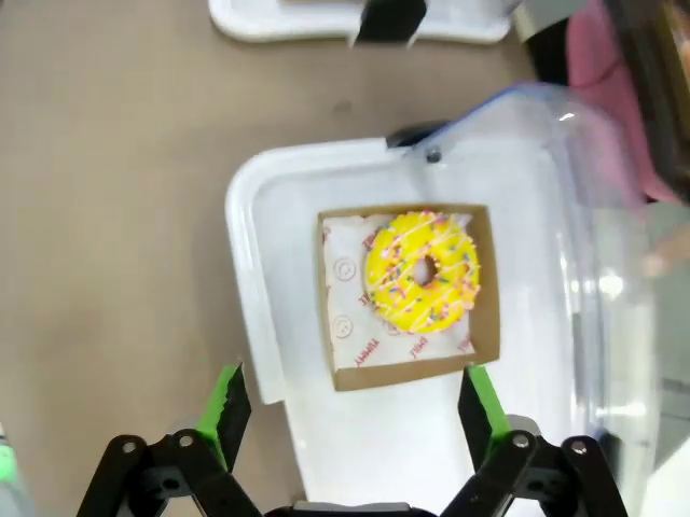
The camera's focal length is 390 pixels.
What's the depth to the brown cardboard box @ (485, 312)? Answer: 31.0 centimetres
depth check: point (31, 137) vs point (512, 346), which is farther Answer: point (512, 346)
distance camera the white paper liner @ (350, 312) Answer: 30.1 centimetres
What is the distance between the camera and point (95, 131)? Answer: 26.0 centimetres
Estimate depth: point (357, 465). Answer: 29.9 centimetres
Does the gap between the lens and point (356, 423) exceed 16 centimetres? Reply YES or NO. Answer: YES
